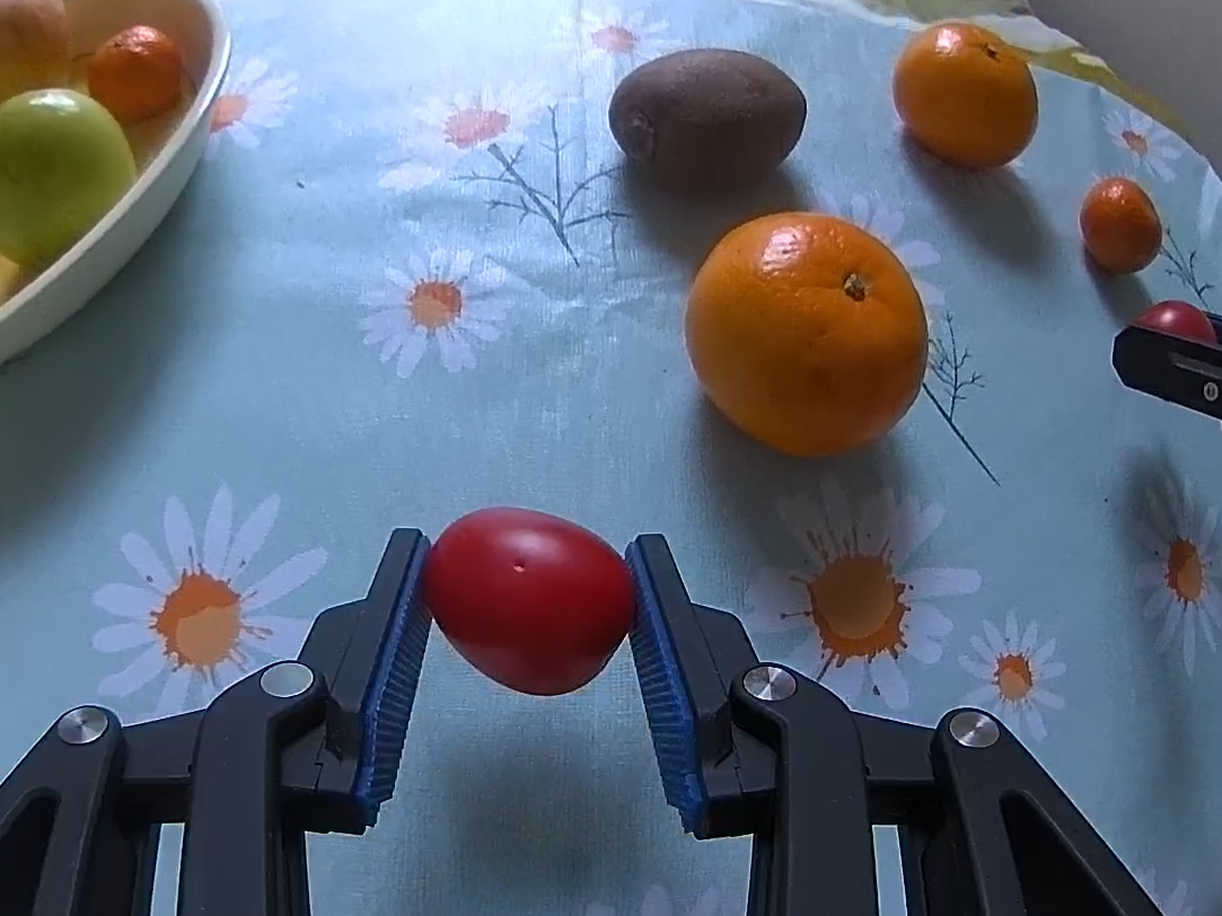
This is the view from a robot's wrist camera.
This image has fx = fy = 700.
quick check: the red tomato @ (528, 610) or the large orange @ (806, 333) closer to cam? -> The red tomato.
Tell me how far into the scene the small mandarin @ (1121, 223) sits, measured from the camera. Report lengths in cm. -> Approx. 18.3 centimeters.
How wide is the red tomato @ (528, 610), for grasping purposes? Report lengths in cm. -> Approx. 3.4 centimeters.
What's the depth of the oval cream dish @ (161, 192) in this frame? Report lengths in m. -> Approx. 0.173 meters.
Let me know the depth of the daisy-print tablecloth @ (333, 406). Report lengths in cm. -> Approx. 17.0 centimeters.
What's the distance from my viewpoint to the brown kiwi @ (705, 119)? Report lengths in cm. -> Approx. 18.3 centimeters.
